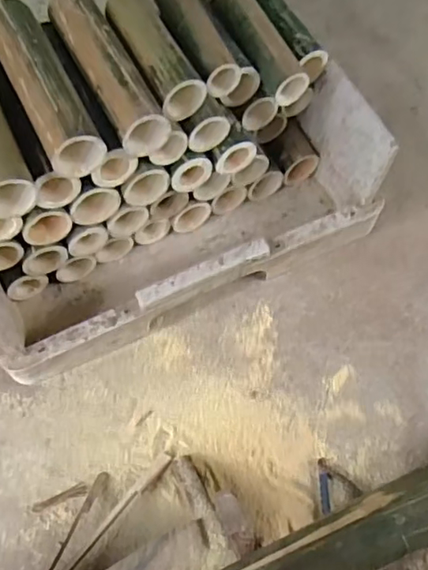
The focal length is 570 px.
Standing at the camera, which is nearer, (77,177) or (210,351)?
(77,177)

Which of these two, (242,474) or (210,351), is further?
(210,351)

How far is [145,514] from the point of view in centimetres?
73.5

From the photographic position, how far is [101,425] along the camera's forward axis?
0.79 meters

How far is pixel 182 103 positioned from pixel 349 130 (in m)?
0.27

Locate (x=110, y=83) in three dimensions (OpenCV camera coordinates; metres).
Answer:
(-0.122, -0.235, 0.706)

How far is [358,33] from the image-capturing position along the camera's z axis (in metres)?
1.16

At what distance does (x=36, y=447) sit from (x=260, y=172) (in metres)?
0.53

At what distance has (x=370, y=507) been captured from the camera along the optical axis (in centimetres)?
52.0

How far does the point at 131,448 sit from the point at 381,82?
796mm

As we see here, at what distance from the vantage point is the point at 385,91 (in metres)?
1.09

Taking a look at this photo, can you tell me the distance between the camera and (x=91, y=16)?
0.76 metres

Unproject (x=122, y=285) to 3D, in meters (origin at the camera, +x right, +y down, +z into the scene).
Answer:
(-0.145, 0.003, 0.909)

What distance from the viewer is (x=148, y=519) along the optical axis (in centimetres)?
73.4

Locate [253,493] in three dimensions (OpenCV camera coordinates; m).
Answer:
(0.054, 0.281, 0.745)

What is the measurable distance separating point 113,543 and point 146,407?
19.0 cm

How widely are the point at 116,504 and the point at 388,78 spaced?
35.00 inches

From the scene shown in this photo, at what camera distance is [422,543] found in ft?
1.67

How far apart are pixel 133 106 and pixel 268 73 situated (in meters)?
0.22

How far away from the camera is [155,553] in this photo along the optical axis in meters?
0.62

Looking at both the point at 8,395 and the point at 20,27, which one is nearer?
the point at 20,27
